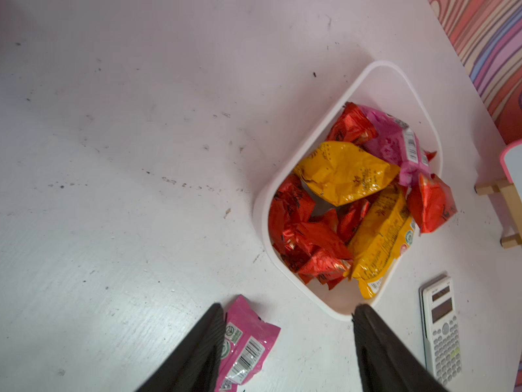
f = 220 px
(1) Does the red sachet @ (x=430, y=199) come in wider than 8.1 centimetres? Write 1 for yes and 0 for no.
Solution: 0
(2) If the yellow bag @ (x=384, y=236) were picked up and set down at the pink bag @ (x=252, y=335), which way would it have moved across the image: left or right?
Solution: Left
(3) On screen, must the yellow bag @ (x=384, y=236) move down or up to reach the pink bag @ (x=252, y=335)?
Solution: Down
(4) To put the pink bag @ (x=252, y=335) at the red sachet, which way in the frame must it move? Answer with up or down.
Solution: Up
